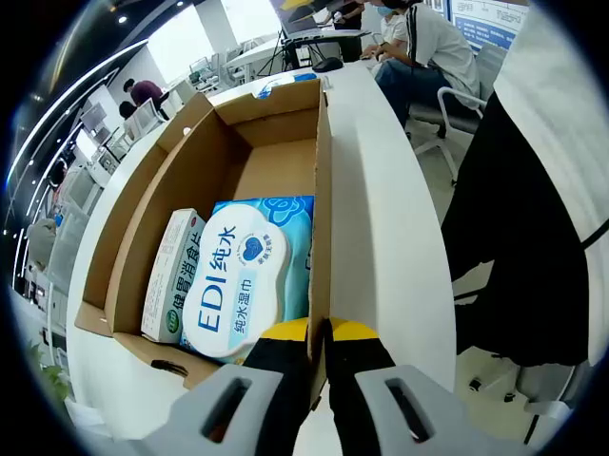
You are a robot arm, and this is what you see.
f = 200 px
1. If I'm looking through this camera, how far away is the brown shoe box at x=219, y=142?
0.234 metres or so.
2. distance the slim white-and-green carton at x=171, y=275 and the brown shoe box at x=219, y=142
Roughly 0.191 metres in a straight line.
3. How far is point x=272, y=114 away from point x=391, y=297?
About 0.257 metres, straight-line.
